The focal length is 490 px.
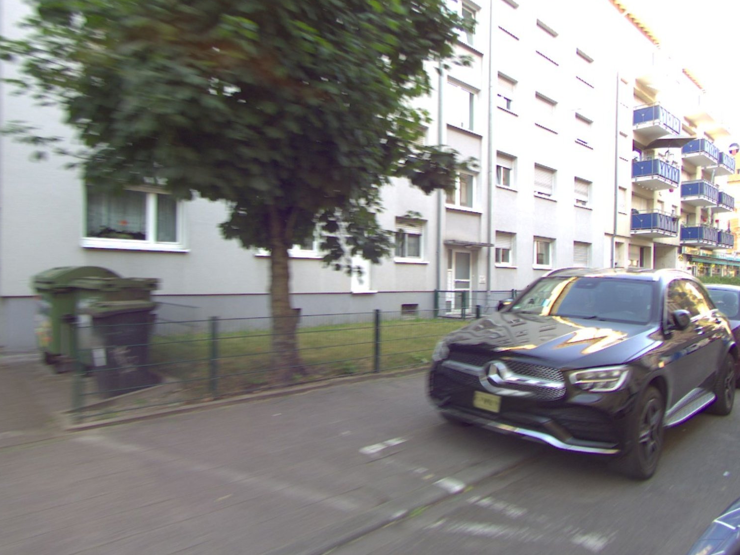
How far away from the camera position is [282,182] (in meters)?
6.15

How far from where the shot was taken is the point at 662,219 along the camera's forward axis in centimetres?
2678

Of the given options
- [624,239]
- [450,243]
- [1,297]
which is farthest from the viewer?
[624,239]

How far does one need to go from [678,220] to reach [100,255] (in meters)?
30.0

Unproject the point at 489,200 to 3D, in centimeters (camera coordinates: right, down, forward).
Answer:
(419, -263, 1768)

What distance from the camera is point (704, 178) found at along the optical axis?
3299 cm

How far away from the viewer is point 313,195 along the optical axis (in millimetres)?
5941

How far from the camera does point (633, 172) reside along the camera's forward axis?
27256mm

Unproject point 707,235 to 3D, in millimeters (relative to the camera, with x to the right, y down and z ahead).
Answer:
(23417, -2827, 35902)

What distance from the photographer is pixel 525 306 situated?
5.66 meters

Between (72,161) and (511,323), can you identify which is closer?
(511,323)

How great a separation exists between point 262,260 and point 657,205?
27304mm

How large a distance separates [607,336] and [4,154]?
906cm

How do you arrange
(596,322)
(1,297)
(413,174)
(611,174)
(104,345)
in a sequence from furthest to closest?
(611,174)
(1,297)
(413,174)
(104,345)
(596,322)

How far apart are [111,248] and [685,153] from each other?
3638cm

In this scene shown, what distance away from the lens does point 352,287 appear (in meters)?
13.5

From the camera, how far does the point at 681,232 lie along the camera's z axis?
1313 inches

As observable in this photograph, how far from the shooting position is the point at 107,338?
4.88m

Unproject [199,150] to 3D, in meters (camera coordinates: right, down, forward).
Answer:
(-1.63, -1.17, 4.57)

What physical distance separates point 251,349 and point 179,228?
3.92 m

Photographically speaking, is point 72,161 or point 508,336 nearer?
point 508,336

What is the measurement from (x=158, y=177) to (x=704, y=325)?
18.3ft

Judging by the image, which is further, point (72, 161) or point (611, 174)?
point (611, 174)
